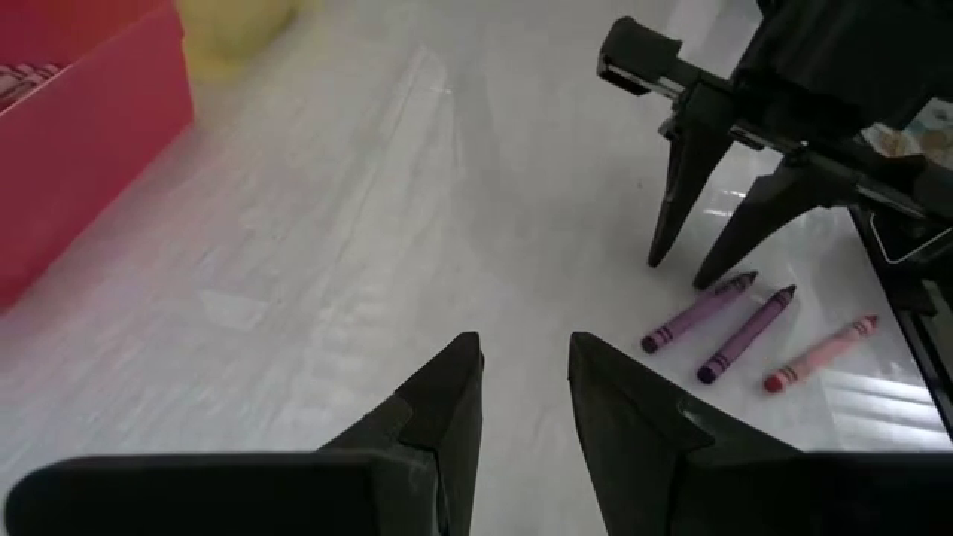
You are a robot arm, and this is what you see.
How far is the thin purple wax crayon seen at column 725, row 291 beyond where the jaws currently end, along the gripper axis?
14.7 cm.
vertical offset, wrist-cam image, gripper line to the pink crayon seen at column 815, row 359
7.0 cm down.
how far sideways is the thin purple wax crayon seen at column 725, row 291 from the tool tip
12.3 cm to the right.
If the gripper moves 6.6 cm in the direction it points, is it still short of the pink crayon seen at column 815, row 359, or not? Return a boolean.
True
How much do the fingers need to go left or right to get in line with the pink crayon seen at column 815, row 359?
16.2 cm to the right.
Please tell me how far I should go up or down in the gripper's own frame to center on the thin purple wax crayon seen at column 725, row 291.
4.2 cm down.
